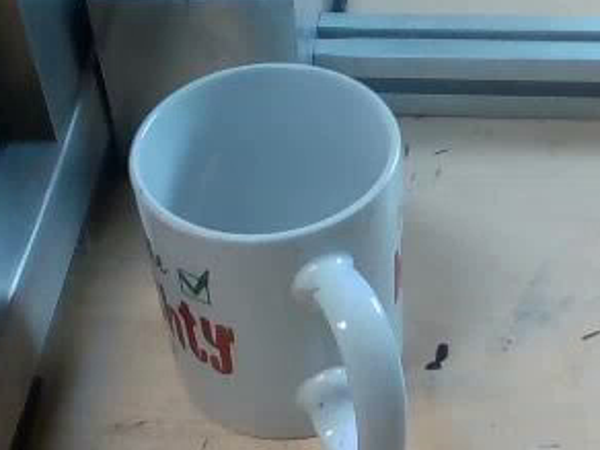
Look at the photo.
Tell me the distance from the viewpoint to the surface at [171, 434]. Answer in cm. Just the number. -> 42.0
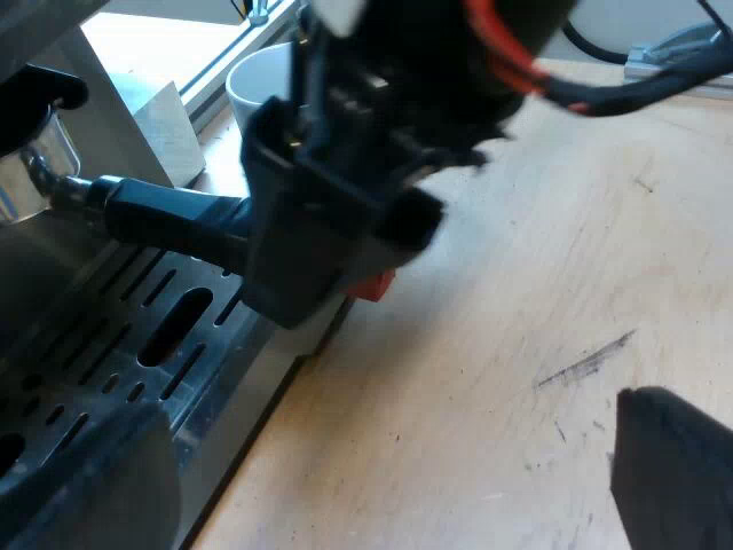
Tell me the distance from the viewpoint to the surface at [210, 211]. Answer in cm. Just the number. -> 26.6
